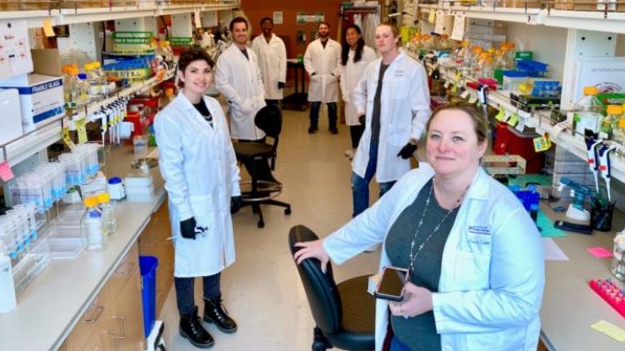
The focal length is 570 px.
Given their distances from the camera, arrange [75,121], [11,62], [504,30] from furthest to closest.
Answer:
[504,30] → [75,121] → [11,62]

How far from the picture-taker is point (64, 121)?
245 cm

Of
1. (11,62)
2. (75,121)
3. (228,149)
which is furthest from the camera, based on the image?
(228,149)

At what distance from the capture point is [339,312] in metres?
2.13

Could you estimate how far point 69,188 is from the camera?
2755mm

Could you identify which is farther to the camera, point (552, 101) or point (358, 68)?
point (358, 68)

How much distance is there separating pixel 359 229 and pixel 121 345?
115 centimetres

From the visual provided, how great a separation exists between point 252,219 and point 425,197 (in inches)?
130

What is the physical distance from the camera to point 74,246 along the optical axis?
7.84 feet

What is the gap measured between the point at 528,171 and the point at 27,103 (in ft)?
9.13

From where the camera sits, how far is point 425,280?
1790 millimetres

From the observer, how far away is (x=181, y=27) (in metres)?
5.77

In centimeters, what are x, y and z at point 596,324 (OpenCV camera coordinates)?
(91, 48, 185)

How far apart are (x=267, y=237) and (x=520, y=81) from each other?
91.6 inches

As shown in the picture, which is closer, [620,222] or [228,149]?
[620,222]

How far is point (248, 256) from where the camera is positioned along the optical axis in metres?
4.27

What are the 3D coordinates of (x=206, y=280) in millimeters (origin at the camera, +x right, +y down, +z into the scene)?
(-603, 593, 3213)

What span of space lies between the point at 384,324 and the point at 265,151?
10.1 ft

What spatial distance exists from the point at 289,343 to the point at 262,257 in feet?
3.79

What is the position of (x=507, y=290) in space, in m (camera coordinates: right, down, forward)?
(0.55, 0.32, 1.61)

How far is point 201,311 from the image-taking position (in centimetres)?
351

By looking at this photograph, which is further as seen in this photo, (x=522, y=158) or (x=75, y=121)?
(x=522, y=158)

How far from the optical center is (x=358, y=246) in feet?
7.28
